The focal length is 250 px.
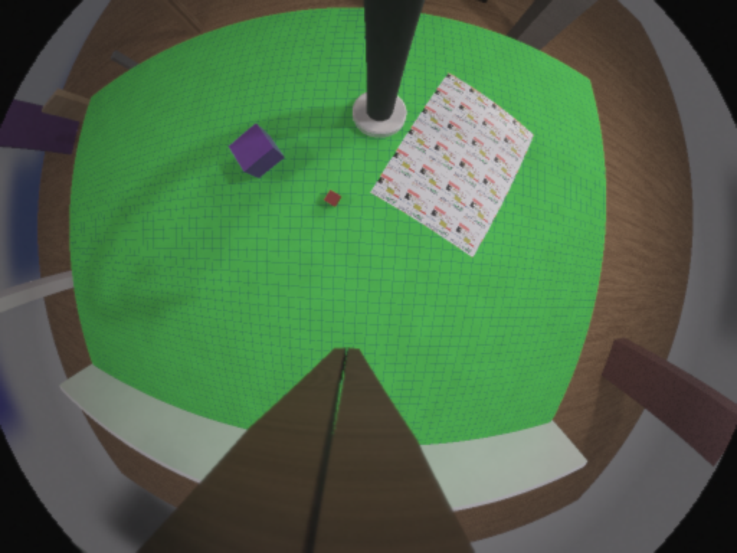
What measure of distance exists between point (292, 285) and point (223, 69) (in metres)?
0.495

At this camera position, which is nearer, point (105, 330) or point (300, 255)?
point (300, 255)

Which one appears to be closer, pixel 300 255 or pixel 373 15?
pixel 373 15

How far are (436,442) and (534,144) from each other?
2.311ft

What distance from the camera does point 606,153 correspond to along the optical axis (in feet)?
3.413

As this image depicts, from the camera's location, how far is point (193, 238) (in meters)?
0.397

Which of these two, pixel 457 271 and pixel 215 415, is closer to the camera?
pixel 457 271

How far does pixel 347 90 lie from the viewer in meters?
0.351

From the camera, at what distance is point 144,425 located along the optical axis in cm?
36.7

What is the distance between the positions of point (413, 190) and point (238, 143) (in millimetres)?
298

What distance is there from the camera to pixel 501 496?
313mm

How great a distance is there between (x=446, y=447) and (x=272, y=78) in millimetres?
891

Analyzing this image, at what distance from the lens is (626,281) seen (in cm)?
122.5

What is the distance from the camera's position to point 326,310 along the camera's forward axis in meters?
0.425

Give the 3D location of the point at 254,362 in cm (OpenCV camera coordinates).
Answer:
(-23.3, 17.4, 44.5)

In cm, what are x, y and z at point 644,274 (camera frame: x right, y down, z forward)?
(249.0, -2.0, 121.8)

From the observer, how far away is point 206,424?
46.1 cm
